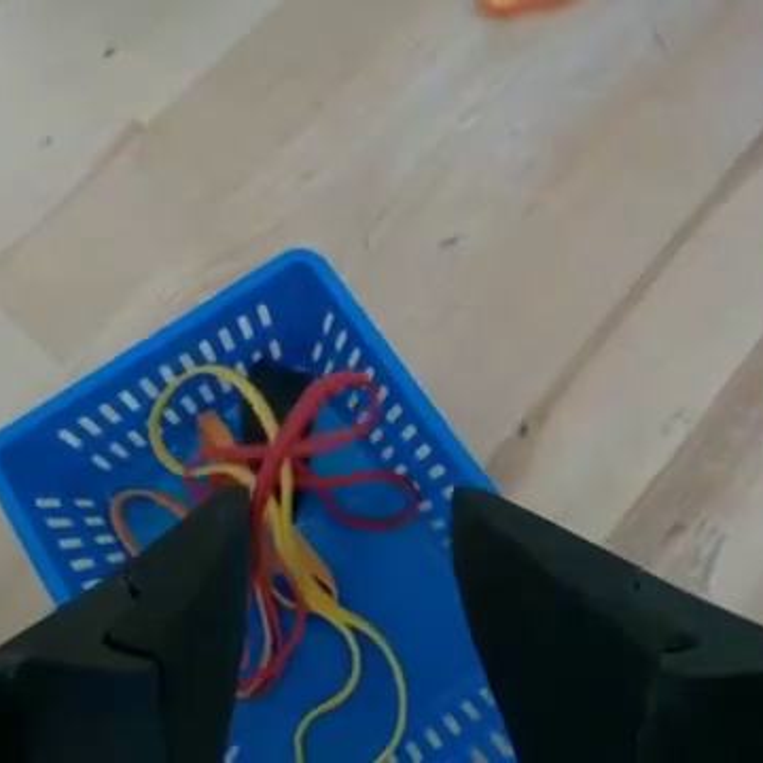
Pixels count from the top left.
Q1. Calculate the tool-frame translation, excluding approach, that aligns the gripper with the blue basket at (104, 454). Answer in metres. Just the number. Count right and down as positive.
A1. [-0.072, 0.043]

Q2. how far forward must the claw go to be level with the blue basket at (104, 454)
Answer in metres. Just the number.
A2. 0.110

